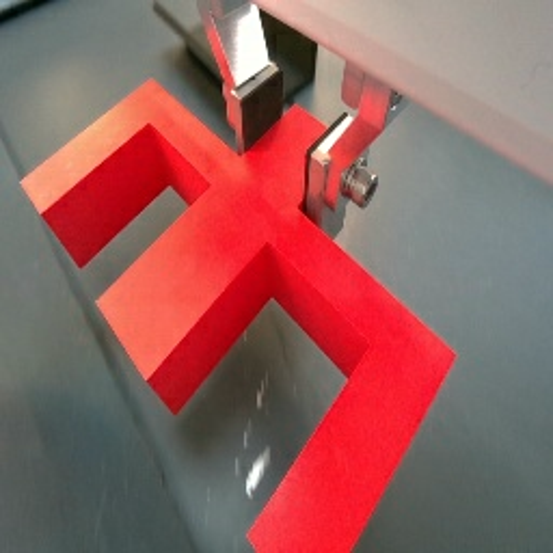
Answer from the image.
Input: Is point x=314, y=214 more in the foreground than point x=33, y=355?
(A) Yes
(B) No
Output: (A) Yes
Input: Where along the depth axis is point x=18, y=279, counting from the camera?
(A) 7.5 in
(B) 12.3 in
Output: (A) 7.5 in
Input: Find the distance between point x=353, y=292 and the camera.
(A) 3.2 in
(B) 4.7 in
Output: (B) 4.7 in
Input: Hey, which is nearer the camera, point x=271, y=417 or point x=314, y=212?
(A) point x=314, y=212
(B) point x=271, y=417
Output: (A) point x=314, y=212
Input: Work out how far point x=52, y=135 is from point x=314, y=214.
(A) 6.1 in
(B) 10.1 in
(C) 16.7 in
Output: (B) 10.1 in
